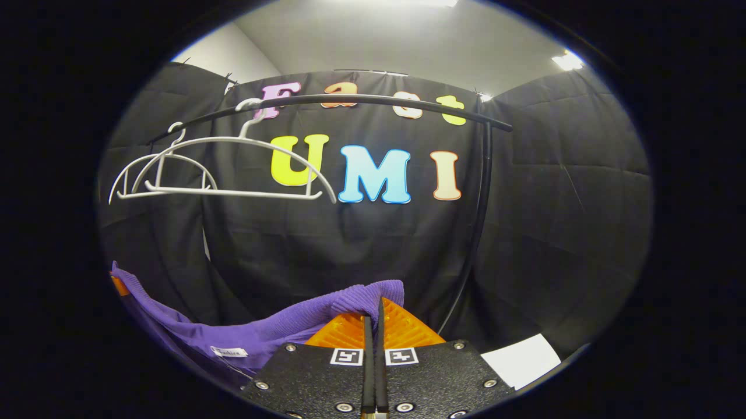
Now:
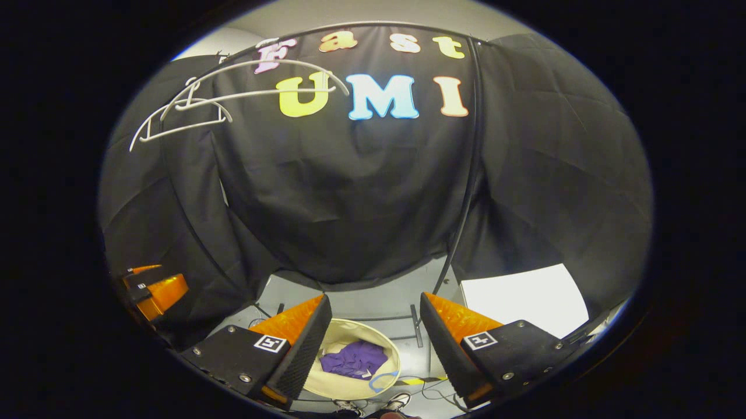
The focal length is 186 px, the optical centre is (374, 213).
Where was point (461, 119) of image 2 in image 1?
[453, 203]
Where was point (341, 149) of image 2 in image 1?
[327, 230]
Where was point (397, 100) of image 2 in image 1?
[390, 181]
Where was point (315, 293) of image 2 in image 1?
hidden
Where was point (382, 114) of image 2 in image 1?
[373, 198]
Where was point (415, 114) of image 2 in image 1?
[406, 198]
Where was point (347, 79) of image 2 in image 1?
[342, 150]
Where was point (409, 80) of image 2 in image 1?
[405, 156]
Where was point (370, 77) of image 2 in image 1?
[366, 150]
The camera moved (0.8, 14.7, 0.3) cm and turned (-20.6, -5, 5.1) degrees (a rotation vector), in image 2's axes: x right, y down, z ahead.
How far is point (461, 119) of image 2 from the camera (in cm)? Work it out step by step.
Same point in image 1: (453, 203)
Lens distortion: too large to triangulate
Estimated depth ≈ 77.3 cm
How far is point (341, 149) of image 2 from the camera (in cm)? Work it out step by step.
Same point in image 1: (327, 230)
Lens distortion: too large to triangulate
Estimated depth ≈ 81.7 cm
